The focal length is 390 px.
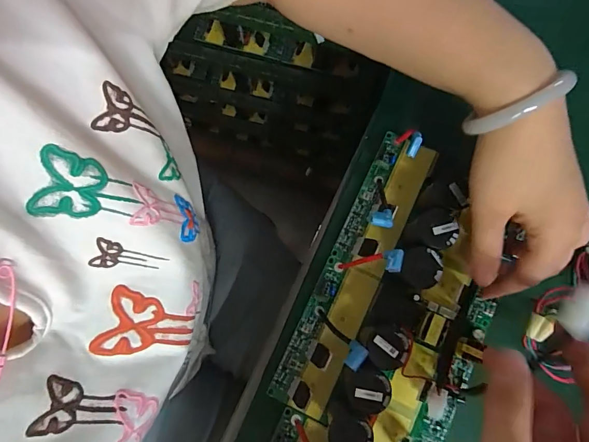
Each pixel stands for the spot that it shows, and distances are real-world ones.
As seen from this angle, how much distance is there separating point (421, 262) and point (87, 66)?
232 millimetres

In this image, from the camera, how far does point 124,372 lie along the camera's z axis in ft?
0.764

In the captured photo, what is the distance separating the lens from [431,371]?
0.306m

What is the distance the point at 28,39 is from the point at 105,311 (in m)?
0.141

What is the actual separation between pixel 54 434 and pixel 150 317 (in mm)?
71

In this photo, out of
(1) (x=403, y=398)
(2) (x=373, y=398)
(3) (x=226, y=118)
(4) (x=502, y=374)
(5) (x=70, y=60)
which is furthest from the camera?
(3) (x=226, y=118)

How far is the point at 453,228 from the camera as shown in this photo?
276mm

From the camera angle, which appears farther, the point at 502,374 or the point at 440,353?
the point at 440,353

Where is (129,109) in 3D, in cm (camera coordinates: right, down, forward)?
(-8.7, -5.9, 21.0)

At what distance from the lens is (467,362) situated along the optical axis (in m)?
0.307

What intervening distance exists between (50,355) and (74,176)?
9.7 centimetres

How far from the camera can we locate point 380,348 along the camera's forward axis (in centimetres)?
26.6

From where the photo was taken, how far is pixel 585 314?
0.180 meters

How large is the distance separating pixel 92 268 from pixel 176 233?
48 millimetres

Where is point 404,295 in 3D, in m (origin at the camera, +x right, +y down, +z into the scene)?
(0.089, 0.061, 0.315)

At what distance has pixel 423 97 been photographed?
346mm

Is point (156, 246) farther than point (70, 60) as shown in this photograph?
Yes

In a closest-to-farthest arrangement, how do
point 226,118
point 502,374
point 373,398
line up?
point 502,374
point 373,398
point 226,118

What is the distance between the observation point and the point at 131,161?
220 mm

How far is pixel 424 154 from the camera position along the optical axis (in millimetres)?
337

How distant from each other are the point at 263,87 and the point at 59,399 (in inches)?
24.03

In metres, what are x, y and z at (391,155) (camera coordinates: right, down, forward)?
(0.085, -0.057, 0.337)
